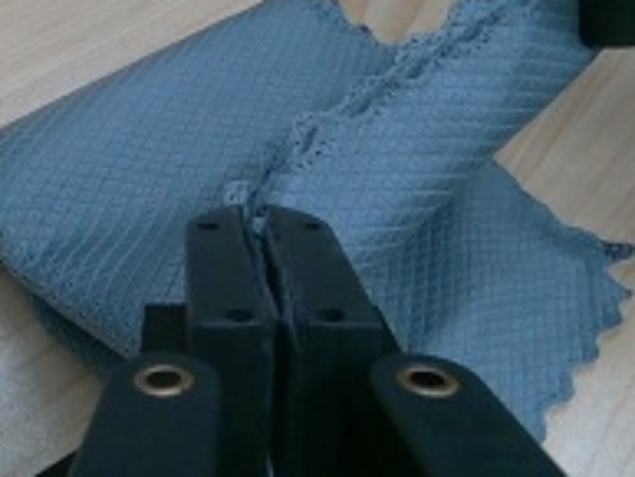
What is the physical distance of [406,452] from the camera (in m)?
0.064

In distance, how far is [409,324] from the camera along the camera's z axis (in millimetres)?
164

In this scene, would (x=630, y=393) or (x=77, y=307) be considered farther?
(x=630, y=393)

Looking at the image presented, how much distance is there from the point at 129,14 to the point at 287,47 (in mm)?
46

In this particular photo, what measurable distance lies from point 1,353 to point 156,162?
4.9cm

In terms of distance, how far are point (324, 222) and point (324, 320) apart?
0.077 feet

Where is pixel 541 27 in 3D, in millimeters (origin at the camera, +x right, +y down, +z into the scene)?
(37, -36, 129)

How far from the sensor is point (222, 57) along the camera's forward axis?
178 mm

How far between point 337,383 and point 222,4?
15.6 centimetres

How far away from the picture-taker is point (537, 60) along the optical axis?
0.428 ft

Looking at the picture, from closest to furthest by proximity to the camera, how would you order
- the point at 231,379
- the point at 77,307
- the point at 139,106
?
the point at 231,379 < the point at 77,307 < the point at 139,106

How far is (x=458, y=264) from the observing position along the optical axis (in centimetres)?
17.8

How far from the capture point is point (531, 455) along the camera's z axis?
0.066 meters

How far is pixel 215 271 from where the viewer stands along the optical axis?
0.282 feet

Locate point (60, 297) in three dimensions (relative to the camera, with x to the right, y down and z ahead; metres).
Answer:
(-0.039, 0.009, 0.104)

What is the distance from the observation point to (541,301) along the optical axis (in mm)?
183

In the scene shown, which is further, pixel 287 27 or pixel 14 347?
pixel 287 27
